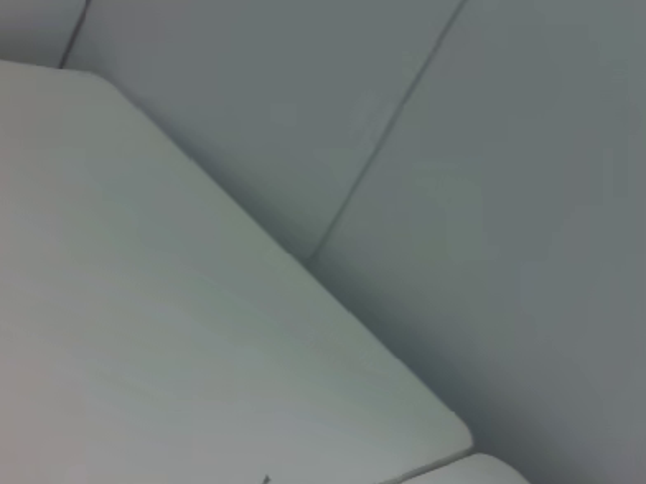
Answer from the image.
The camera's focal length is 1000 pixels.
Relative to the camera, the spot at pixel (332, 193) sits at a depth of 0.904 metres.
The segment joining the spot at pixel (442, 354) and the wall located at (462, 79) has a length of 0.231 metres.
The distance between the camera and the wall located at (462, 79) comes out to 0.818 metres.
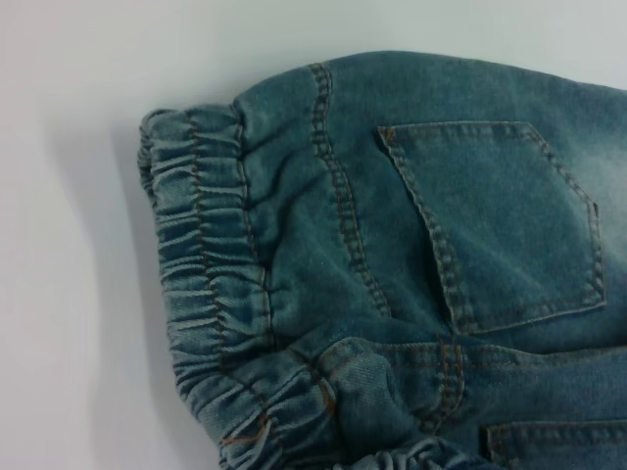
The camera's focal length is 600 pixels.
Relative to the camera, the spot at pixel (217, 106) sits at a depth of 0.252 metres.
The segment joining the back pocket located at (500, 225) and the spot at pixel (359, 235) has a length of 0.086 metres.
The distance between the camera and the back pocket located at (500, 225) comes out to 0.315 metres.
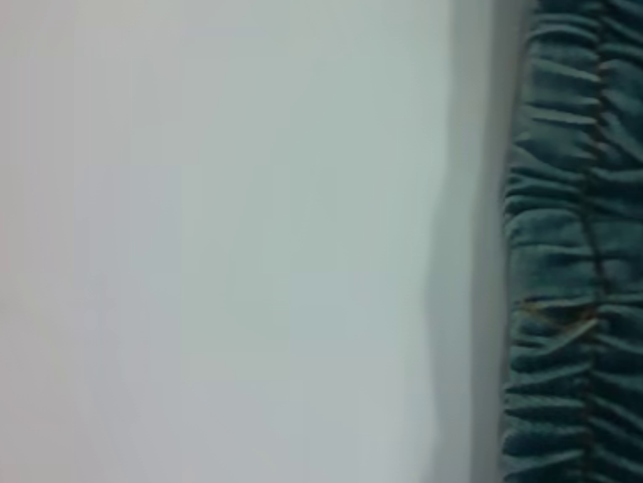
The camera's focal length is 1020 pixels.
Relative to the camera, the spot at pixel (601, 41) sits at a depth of 0.241 metres.
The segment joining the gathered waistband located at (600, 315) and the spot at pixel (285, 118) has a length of 0.081 metres.
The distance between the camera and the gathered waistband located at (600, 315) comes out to 0.222 metres.
